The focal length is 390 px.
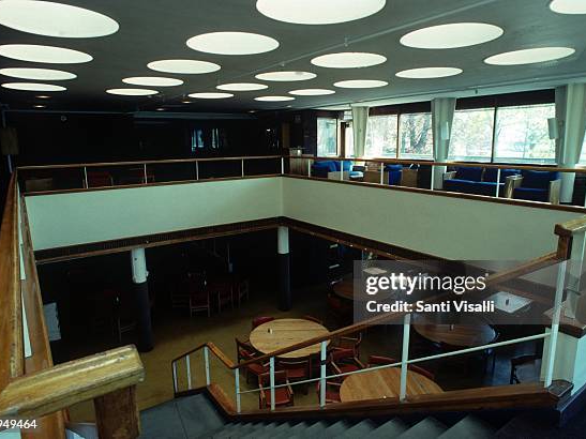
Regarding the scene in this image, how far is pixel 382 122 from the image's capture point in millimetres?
14470

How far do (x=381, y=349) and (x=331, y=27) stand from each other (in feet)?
23.9

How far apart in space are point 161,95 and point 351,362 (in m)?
7.57

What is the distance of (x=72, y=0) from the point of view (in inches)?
118

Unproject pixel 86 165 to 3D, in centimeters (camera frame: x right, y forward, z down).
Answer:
(-373, 697, -98)

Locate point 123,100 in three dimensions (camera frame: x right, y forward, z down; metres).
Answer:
(-4.52, 10.31, -3.19)

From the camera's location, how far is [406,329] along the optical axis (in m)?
2.09

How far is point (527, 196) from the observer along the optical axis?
737 cm

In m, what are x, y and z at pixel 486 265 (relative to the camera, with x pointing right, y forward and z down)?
(2.83, 5.61, 0.66)

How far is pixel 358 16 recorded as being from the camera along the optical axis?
353 centimetres

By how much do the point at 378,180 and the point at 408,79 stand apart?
2011 mm

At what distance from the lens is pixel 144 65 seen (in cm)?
558

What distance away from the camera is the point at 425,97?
11.1 meters

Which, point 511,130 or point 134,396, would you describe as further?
point 511,130

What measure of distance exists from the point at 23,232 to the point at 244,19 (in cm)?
288

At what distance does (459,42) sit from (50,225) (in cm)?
740

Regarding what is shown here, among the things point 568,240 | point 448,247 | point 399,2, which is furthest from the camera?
point 448,247

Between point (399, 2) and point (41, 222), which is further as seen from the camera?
point (41, 222)

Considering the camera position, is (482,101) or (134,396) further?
(482,101)

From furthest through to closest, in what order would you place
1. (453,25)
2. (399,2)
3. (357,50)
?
(357,50)
(453,25)
(399,2)

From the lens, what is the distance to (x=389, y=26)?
3.84 m

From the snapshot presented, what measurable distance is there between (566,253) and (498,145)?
10646 mm

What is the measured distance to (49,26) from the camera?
369cm
